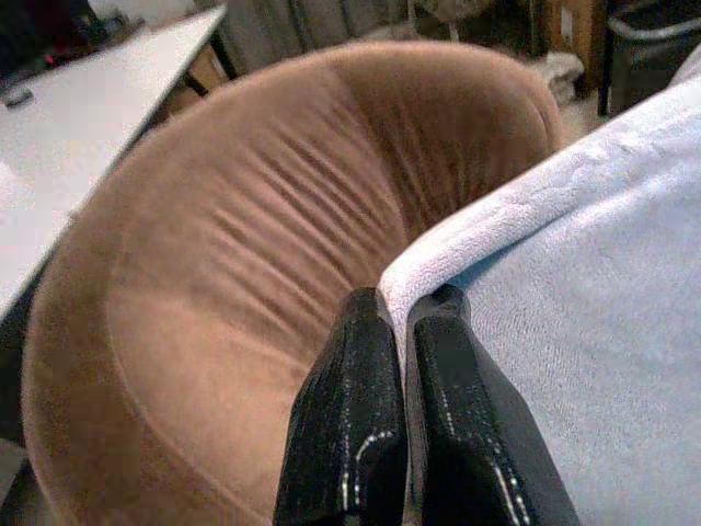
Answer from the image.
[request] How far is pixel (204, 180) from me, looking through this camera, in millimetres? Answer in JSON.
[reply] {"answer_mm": 561}
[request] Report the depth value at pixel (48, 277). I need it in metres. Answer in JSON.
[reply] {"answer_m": 0.464}
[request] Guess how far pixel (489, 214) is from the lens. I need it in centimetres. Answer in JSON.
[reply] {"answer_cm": 9.6}
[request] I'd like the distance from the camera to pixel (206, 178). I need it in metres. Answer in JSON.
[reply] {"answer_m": 0.565}
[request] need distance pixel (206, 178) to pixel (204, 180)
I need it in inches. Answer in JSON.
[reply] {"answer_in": 0.2}
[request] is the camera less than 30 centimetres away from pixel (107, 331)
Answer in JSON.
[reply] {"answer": false}
